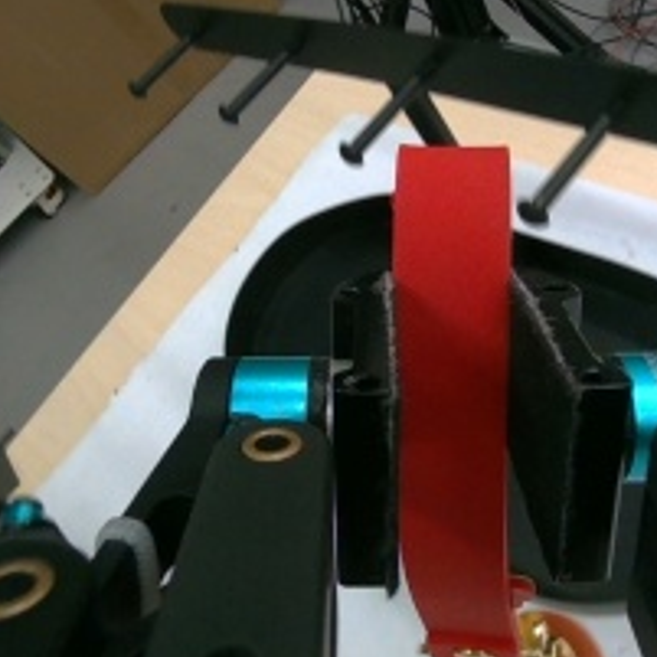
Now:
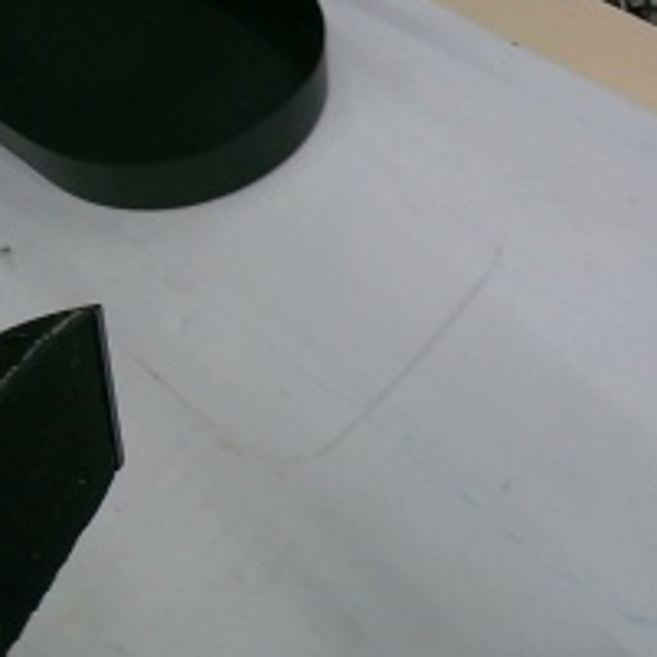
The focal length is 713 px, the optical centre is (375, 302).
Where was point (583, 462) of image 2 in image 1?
out of view
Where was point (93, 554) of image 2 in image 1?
out of view
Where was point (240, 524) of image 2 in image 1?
out of view
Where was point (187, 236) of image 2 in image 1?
out of view
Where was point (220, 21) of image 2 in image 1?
[602, 338]
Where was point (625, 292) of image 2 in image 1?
out of view
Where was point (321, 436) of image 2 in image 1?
out of view
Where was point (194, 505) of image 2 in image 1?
out of view
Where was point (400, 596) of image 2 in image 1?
out of view
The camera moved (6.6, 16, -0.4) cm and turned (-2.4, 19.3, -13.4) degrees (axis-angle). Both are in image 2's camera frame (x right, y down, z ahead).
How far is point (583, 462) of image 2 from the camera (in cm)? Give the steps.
Same point in image 1: out of view, so can't triangulate
Estimated depth ≈ 24.7 cm
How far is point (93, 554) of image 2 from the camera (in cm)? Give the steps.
Same point in image 1: out of view, so can't triangulate
Estimated depth ≈ 23.3 cm
